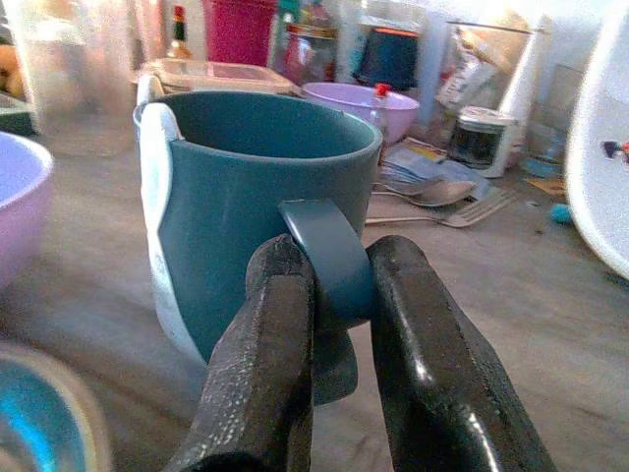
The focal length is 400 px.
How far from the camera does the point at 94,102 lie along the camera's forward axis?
1.221 ft

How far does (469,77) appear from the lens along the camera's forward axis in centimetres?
49.6

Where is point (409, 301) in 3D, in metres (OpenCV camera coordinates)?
(0.016, 0.012, 0.068)

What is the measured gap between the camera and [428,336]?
0.062 metres

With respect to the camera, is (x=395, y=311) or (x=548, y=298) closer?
(x=395, y=311)

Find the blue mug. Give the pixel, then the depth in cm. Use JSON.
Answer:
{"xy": [258, 210], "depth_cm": 10.2}

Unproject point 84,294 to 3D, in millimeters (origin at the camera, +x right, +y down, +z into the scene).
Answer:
(-118, 33, 203)

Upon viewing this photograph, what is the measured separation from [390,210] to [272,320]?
0.299 m

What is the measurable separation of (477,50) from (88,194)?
0.457 metres

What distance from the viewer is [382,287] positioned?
3.01 inches

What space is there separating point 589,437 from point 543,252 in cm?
17.1

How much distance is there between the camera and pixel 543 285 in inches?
10.31

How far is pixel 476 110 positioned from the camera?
0.467 metres

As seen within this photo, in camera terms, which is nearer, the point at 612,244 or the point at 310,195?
the point at 310,195

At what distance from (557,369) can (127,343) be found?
20.4 centimetres

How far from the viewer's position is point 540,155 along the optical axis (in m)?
0.489

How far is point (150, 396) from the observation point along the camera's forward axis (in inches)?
6.09

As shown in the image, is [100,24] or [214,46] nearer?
[100,24]
